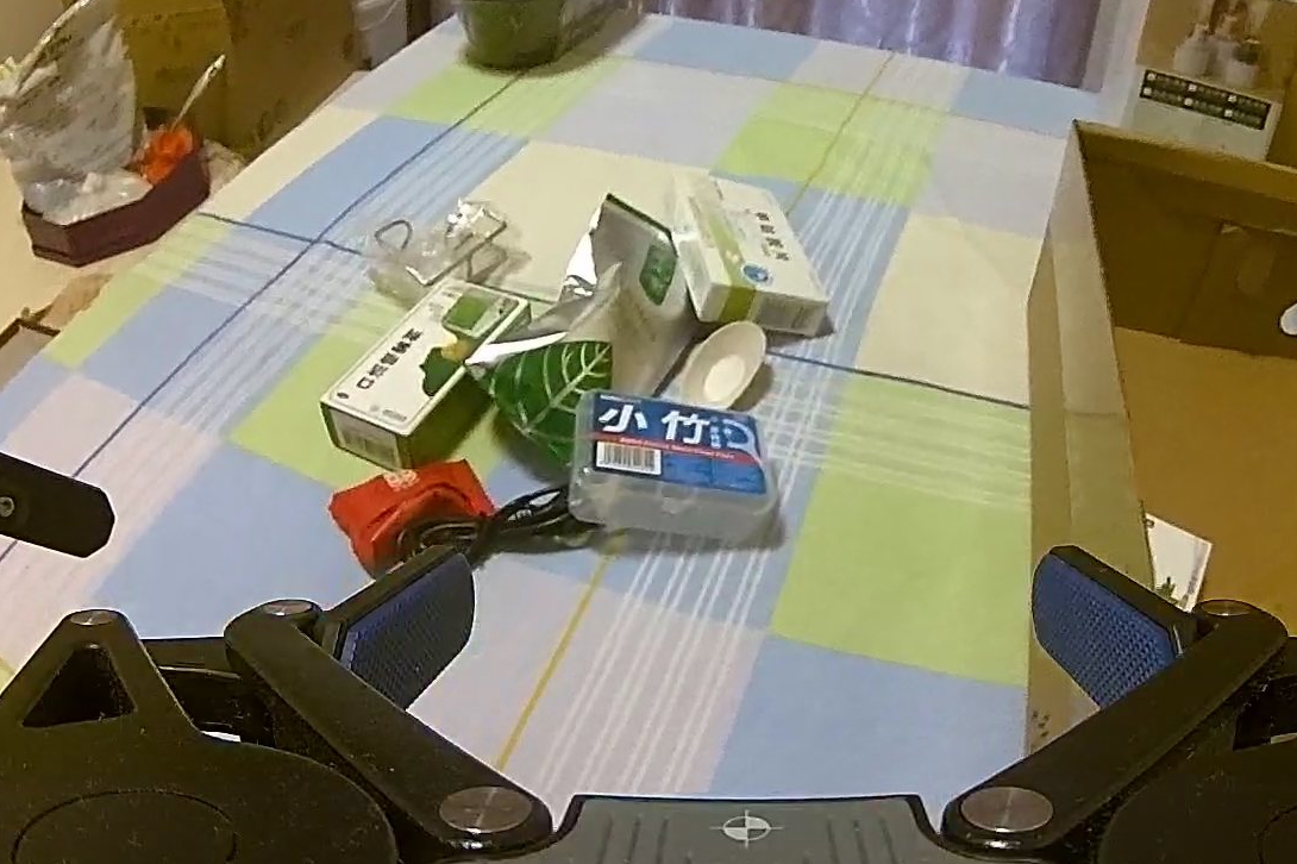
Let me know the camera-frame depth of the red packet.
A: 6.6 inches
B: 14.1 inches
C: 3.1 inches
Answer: B
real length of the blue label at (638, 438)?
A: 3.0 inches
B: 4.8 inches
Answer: A
